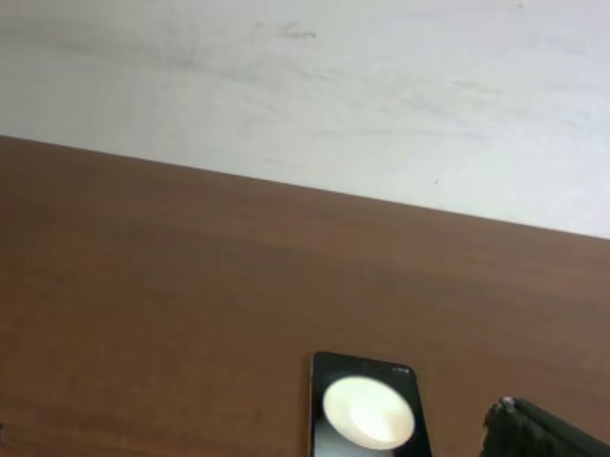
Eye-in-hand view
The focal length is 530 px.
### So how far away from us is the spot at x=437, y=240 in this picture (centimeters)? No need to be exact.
56 centimeters.

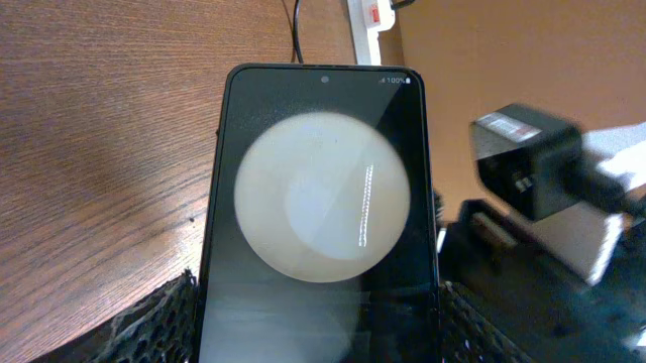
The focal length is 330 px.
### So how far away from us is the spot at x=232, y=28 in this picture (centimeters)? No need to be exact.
26 centimeters.

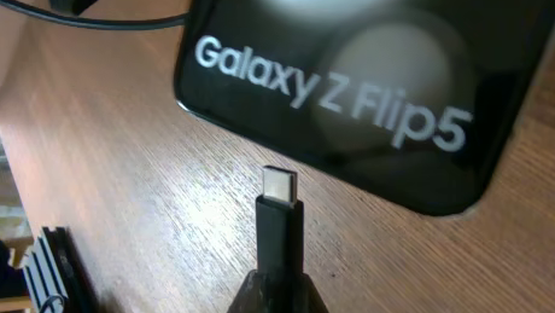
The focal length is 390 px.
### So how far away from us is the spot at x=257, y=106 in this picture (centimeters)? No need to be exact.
8 centimeters.

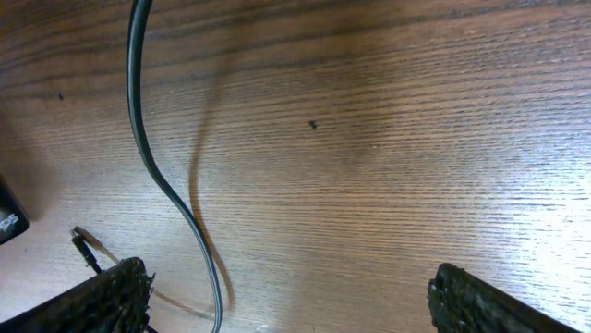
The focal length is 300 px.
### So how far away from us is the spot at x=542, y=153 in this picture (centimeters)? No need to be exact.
11 centimeters.

